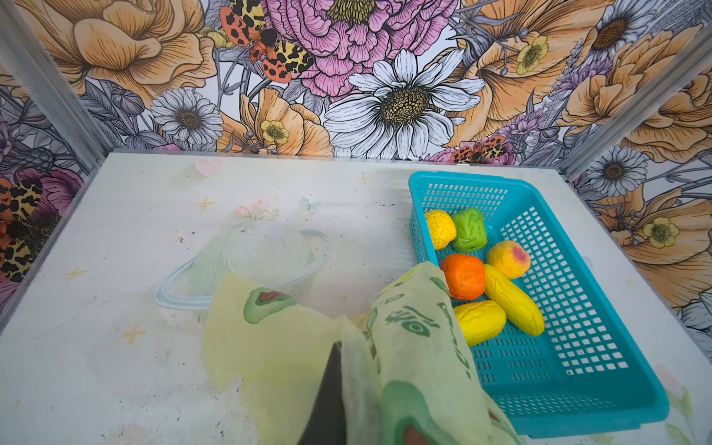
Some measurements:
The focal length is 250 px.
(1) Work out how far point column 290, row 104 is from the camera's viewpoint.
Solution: approx. 51.4 centimeters
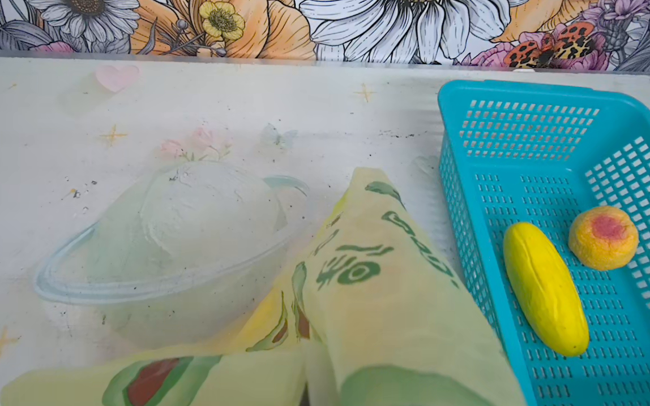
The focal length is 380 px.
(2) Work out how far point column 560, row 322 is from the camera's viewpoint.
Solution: approx. 36.5 centimeters
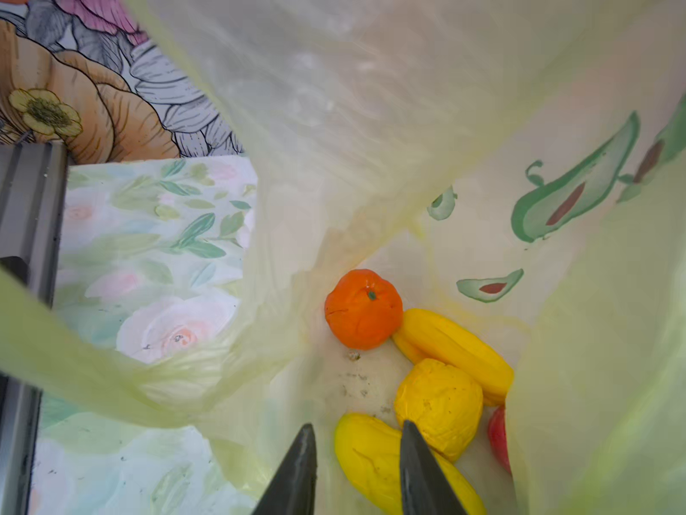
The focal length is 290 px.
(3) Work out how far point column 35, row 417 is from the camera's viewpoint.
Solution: approx. 22.6 centimeters
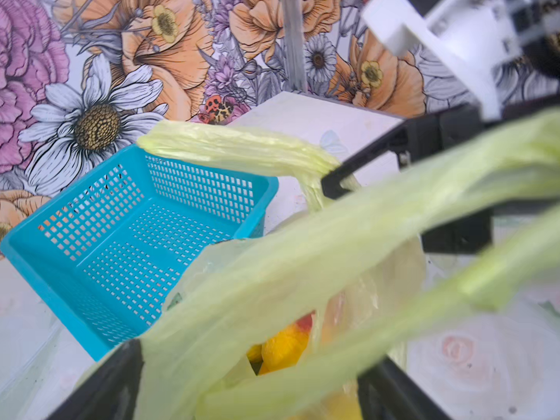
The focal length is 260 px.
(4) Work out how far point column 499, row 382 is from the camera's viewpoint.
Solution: approx. 26.5 centimeters
